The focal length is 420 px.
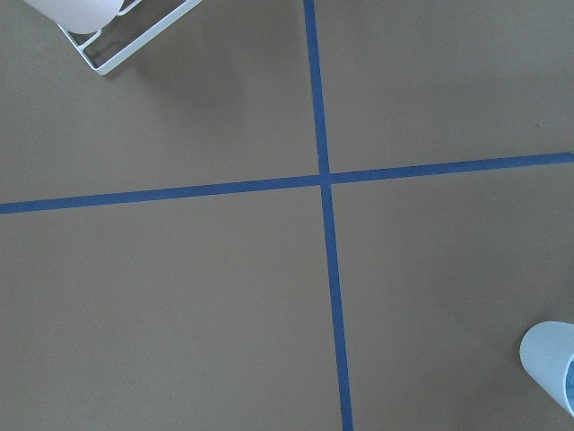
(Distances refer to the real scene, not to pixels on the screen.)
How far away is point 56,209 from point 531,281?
446 millimetres

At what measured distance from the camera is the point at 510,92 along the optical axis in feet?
1.269

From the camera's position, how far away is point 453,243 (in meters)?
0.385

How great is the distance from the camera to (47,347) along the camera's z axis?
1.280ft

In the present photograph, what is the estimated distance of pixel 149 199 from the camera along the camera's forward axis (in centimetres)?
39.0

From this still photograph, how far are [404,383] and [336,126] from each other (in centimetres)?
24.6

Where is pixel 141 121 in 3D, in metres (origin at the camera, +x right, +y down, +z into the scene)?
(-0.137, -0.090, 0.392)

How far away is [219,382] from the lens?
38.7cm

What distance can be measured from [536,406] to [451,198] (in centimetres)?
20.6

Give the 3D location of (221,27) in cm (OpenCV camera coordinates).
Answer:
(-6.2, -17.9, 39.2)

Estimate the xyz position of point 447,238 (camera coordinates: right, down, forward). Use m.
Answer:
(0.147, 0.019, 0.385)

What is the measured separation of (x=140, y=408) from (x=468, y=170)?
37.6cm

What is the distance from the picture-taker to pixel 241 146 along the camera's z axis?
390mm

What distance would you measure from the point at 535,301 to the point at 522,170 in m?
0.121

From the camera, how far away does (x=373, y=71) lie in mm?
389

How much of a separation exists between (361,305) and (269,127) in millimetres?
186

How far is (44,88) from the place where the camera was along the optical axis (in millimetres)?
394

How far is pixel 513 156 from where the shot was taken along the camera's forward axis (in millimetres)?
386
